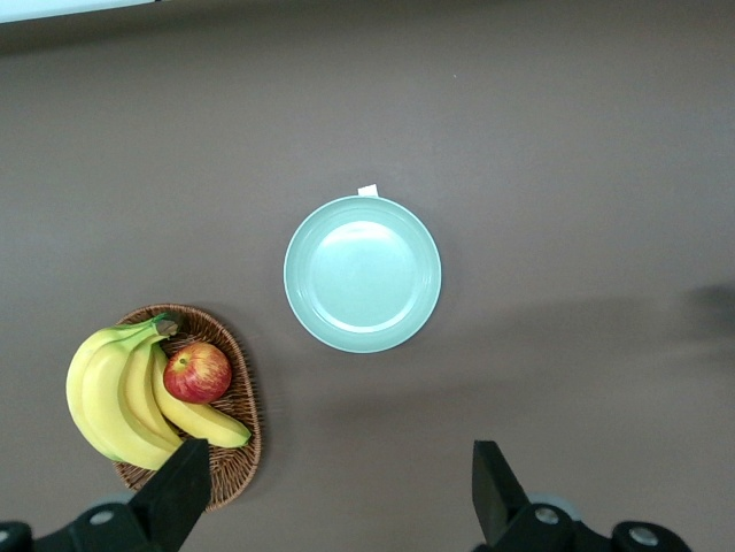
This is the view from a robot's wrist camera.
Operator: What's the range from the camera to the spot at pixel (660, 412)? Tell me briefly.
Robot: From the lens, the spot at pixel (660, 412) is about 22.6 in away.
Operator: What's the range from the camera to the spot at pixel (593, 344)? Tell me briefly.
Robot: From the lens, the spot at pixel (593, 344) is about 22.6 in away.
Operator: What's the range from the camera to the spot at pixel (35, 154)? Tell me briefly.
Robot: From the lens, the spot at pixel (35, 154) is about 23.4 in away.
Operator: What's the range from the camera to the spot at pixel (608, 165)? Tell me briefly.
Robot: From the lens, the spot at pixel (608, 165) is about 22.0 in away.
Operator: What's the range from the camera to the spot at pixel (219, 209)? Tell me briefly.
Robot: From the lens, the spot at pixel (219, 209) is about 23.1 in away.
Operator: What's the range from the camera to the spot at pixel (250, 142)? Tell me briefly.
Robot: From the lens, the spot at pixel (250, 142) is about 22.8 in away.
